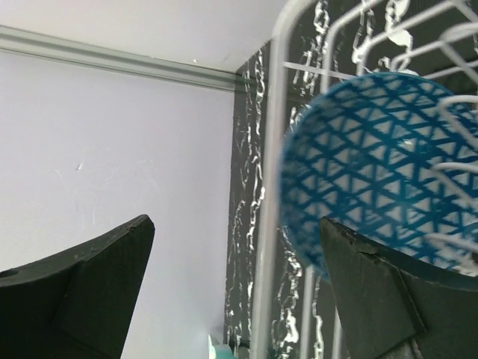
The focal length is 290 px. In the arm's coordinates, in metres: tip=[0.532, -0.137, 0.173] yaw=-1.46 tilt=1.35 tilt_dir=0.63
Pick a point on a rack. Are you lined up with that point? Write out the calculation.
Rack: pixel (455, 35)
Going straight down, the gripper lands at: (428, 223)
Gap right in the image ≈ 0.031 m
Gap up in the image ≈ 0.129 m
Image right, in the arm's axes = (cos(yaw), sin(yaw)) = (cos(-1.46), sin(-1.46)) = (0.111, -0.994)
Image up, in the arm's axes = (-sin(yaw), cos(yaw)) = (0.994, 0.111)
Move = gap right · image right + gap up · image up = 0.031 · (0.111, -0.994) + 0.129 · (0.994, 0.111) = (0.132, -0.016) m
New position = tip + move = (0.532, -0.137) + (0.132, -0.016) = (0.664, -0.153) m
Length of the move = √(0.132² + (-0.016)²) = 0.133 m
Lined up (within 0.02 m)? 0.133 ≥ 0.02, so no
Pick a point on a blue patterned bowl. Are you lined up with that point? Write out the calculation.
Blue patterned bowl: pixel (364, 146)
Going straight down, the gripper lands at: (428, 223)
Gap right in the image ≈ 0.020 m (as if seen from straight overhead; perspective puts the point's pixel left of the landing spot)
Gap up in the image ≈ 0.043 m
Image right, in the arm's axes = (cos(yaw), sin(yaw)) = (cos(-1.46), sin(-1.46)) = (0.111, -0.994)
Image up, in the arm's axes = (-sin(yaw), cos(yaw)) = (0.994, 0.111)
Move = gap right · image right + gap up · image up = 0.020 · (0.111, -0.994) + 0.043 · (0.994, 0.111) = (0.045, -0.015) m
New position = tip + move = (0.532, -0.137) + (0.045, -0.015) = (0.577, -0.152) m
Length of the move = √(0.045² + (-0.015)²) = 0.047 m
Lined up (within 0.02 m)? 0.047 ≥ 0.02, so no
